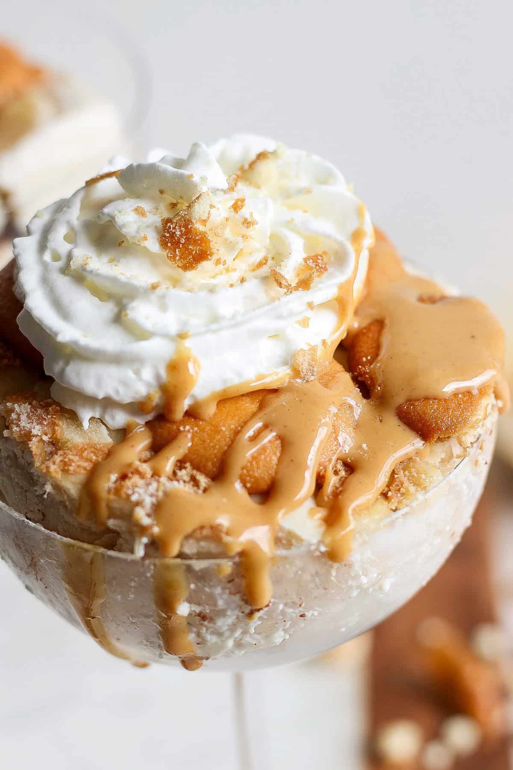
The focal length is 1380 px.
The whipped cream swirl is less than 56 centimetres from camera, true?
Yep.
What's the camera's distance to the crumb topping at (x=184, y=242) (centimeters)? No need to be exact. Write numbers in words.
Twenty-five centimetres.
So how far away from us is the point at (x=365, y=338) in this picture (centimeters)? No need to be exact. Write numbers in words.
Twenty-six centimetres.
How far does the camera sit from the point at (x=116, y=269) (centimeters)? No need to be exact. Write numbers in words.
Twenty-six centimetres.
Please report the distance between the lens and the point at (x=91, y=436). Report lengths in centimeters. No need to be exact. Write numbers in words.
Twenty-five centimetres.
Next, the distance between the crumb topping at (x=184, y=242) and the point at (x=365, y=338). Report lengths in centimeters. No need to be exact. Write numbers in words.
Four centimetres.
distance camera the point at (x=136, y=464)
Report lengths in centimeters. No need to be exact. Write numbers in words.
Twenty-four centimetres.
